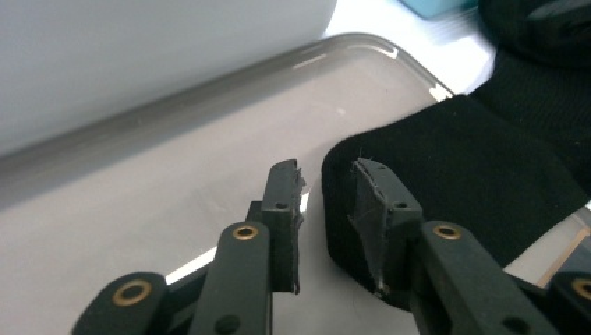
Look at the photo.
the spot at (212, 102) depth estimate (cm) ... 16
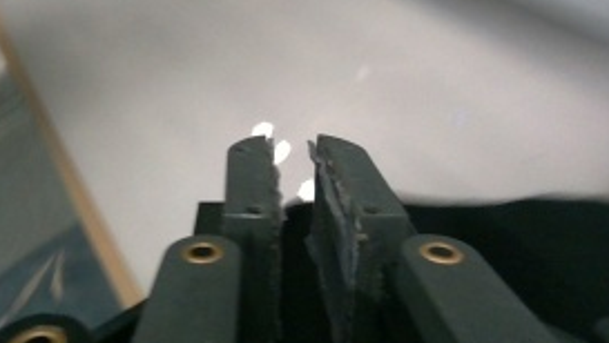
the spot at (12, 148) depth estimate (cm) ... 20
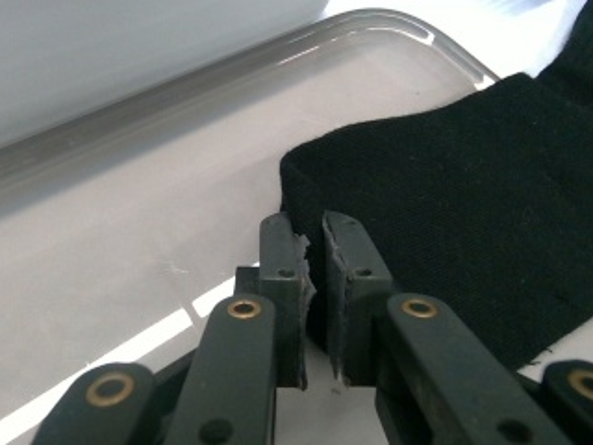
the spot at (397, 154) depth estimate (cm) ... 14
